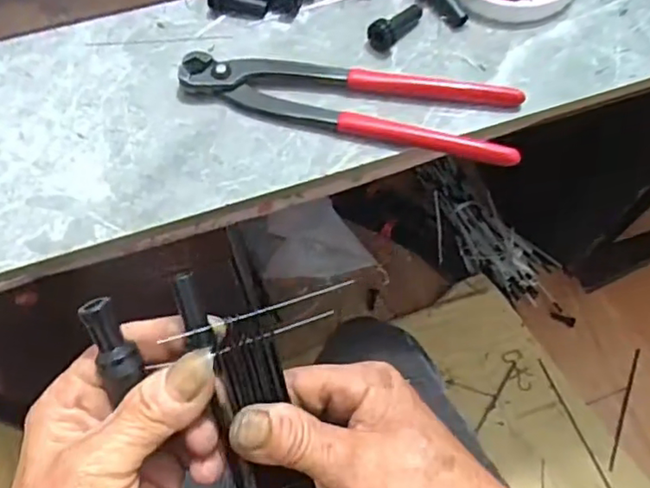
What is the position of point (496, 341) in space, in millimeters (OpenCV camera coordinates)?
(304, 173, 1085)

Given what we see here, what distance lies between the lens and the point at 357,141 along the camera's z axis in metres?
0.352

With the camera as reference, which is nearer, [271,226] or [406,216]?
[271,226]

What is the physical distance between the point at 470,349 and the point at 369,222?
1.030 feet

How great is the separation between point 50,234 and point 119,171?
52 mm

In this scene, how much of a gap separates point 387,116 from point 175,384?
0.208 meters

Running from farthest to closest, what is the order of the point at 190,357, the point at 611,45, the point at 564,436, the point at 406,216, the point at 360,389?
the point at 406,216 → the point at 564,436 → the point at 611,45 → the point at 360,389 → the point at 190,357

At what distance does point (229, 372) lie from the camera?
245 mm

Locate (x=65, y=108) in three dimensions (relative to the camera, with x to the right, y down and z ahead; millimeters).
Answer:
(-160, -83, 363)

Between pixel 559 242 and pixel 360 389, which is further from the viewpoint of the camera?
pixel 559 242

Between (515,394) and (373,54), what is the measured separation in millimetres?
828

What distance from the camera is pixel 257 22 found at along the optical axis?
1.291ft

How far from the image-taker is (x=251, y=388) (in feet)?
0.823

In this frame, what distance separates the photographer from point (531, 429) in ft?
3.397

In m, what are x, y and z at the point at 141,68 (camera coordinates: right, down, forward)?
(-0.117, -0.111, 0.376)

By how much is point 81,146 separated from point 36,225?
0.181ft

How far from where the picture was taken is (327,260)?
113.4cm

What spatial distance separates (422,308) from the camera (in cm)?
113.0

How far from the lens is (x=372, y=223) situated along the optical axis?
121.3 cm

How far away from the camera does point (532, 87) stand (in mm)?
367

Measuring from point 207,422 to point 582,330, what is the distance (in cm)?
101.4

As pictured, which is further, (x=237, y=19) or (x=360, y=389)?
(x=237, y=19)

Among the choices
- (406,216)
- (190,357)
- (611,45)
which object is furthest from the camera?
(406,216)
